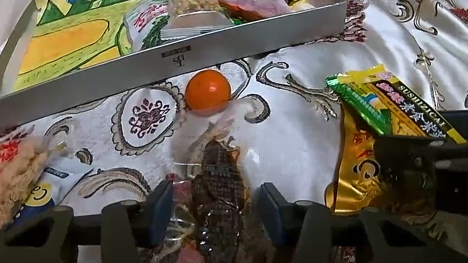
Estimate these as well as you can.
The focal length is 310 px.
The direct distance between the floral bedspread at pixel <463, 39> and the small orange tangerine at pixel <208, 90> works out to 26.6 centimetres.
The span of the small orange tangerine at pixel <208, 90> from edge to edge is 3.3 centimetres.
